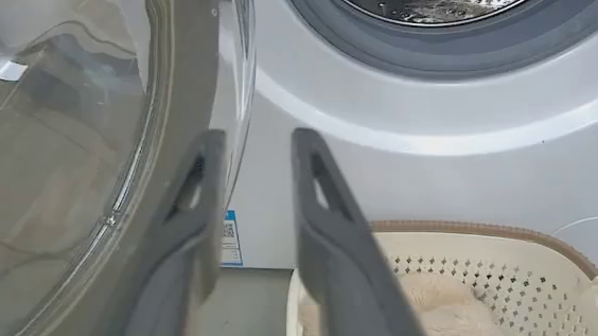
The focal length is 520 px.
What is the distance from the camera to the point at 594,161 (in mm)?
532

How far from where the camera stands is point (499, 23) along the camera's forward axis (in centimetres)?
47.8

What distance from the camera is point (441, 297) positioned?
0.589m

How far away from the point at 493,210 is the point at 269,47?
306mm

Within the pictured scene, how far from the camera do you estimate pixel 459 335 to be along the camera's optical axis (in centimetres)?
50.8

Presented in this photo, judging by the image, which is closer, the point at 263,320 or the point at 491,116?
the point at 491,116

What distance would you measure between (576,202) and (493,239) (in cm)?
9.6

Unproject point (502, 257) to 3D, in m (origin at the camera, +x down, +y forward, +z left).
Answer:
(0.095, 0.584, -0.218)

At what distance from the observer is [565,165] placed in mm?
536

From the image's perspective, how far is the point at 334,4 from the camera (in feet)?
1.491

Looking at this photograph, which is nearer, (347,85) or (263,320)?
(347,85)

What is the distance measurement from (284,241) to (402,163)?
0.604 ft

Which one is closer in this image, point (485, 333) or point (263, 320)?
point (485, 333)

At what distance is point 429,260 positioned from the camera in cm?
59.8

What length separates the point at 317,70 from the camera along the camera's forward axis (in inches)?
19.49

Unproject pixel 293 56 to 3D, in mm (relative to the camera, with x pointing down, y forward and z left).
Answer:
(-106, 486, 6)

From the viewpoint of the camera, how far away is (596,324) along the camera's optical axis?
0.512 meters

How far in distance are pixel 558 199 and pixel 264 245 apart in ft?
1.095

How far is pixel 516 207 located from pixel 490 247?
5.2 cm

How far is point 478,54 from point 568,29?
77mm

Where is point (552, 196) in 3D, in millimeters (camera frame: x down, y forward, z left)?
(29, 566, -267)
